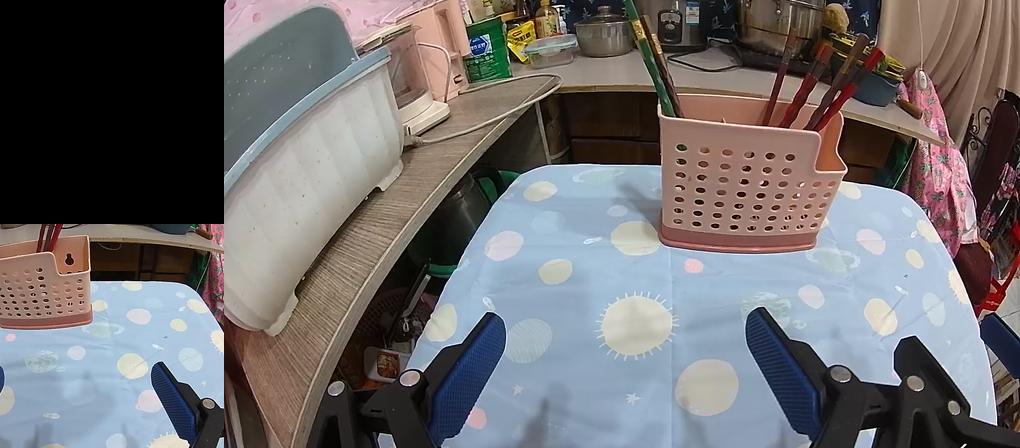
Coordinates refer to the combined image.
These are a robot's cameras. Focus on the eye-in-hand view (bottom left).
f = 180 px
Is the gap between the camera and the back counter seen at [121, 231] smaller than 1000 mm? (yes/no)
Yes.
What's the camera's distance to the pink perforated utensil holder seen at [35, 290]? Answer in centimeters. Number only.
26.1
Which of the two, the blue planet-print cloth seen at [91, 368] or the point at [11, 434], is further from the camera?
blue planet-print cloth seen at [91, 368]
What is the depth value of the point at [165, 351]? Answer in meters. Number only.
0.299
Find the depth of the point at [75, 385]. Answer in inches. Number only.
9.8
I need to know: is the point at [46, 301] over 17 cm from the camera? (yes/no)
Yes.
